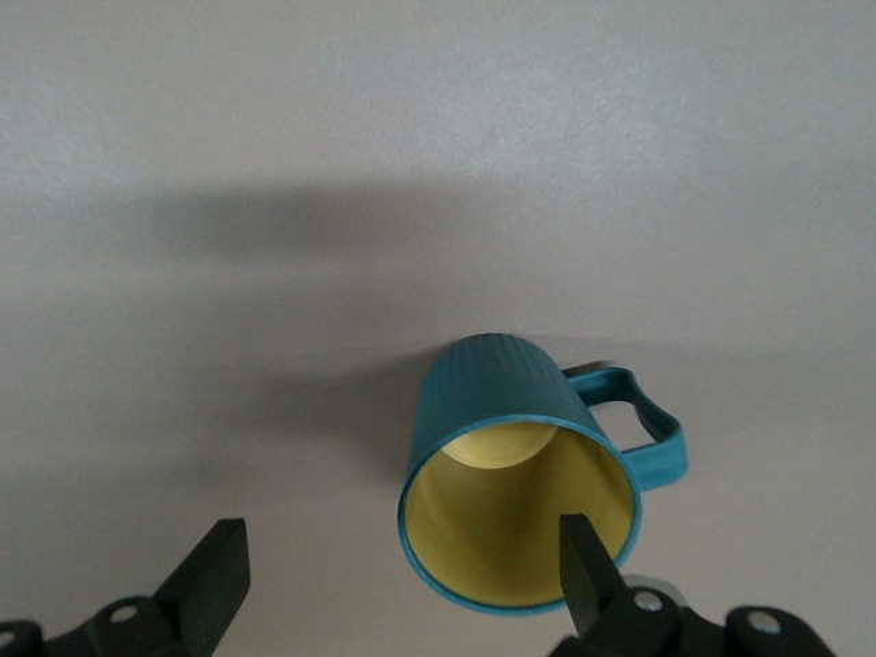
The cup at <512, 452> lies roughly 0.116 metres from the fingertips.
